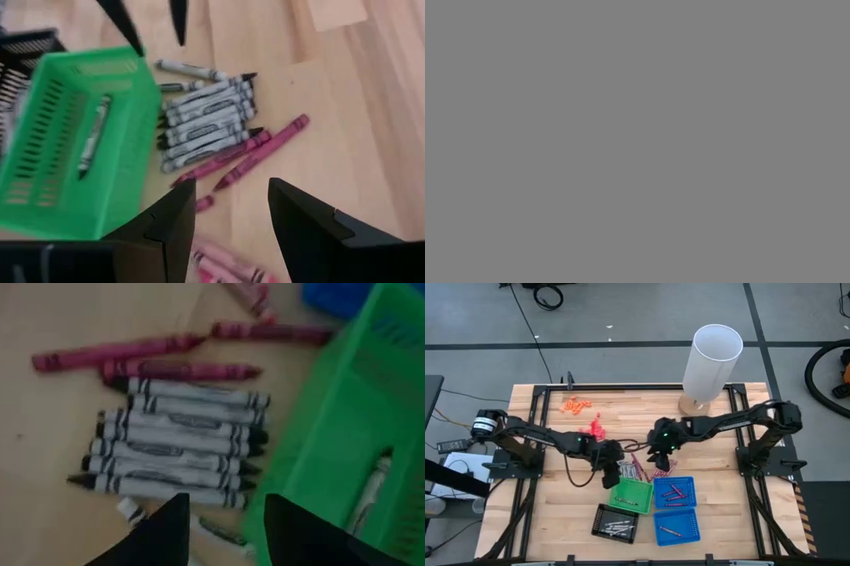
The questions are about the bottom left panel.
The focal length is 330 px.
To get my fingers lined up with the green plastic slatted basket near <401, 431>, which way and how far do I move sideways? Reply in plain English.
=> About 12.2cm to the right, I think.
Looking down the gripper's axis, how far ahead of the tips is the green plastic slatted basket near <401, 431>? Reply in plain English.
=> About 11.1cm.
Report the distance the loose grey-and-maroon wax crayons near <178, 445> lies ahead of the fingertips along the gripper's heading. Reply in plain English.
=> 6.6cm or so.
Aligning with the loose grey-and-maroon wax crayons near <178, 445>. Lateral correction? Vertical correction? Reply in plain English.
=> Adjust 2.1cm to the left and 0.1cm up.
